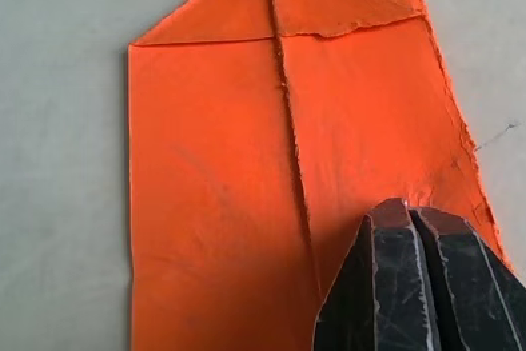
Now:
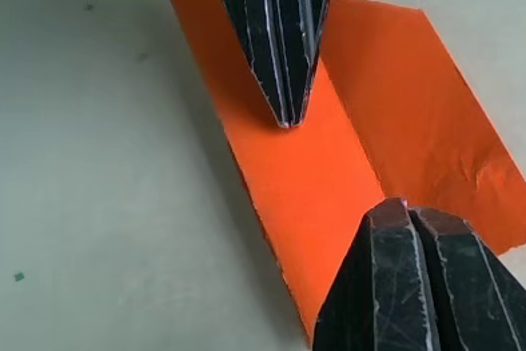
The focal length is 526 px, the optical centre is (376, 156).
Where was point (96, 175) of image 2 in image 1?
out of view
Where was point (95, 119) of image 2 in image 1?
out of view
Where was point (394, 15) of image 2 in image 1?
moved
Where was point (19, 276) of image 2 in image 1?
out of view
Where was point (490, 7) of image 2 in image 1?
out of view
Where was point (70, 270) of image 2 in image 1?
out of view
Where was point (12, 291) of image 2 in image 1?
out of view
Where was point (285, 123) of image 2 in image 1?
moved
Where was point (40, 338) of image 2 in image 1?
out of view
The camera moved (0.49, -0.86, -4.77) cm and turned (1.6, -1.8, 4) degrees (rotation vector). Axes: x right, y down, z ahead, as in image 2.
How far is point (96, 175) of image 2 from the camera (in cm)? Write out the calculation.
In image 1: out of view, so can't triangulate
Estimated depth ≈ 16.6 cm
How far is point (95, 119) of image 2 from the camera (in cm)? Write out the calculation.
In image 1: out of view, so can't triangulate
Estimated depth ≈ 17.6 cm
